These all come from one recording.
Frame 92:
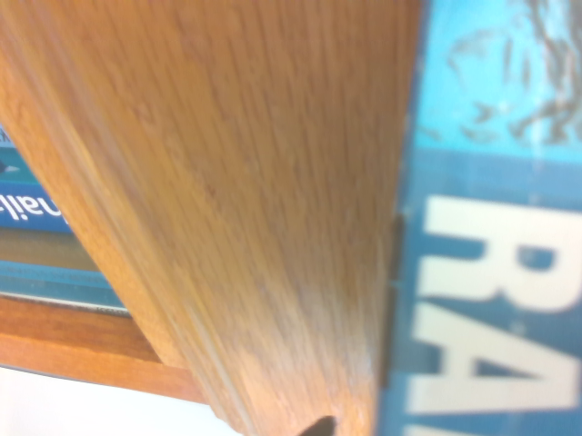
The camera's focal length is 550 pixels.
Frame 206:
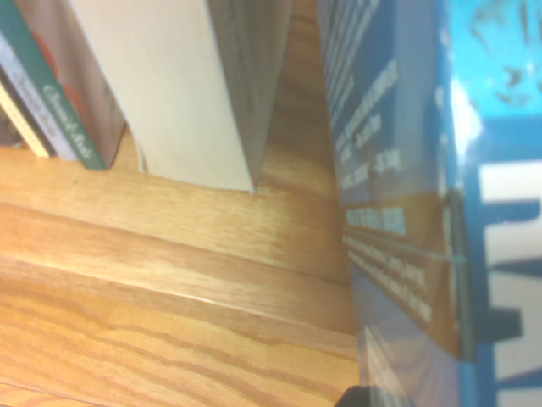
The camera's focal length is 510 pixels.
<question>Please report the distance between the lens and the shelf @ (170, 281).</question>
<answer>about 176 mm</answer>
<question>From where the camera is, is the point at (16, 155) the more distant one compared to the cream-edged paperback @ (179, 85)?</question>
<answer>yes</answer>
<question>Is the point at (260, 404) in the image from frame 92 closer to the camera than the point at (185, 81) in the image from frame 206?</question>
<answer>no</answer>
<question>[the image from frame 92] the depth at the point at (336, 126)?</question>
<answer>about 89 mm</answer>
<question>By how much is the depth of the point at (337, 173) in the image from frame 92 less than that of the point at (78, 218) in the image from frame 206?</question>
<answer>86 mm</answer>
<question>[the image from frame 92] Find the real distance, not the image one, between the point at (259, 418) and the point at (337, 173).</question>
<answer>about 133 mm</answer>
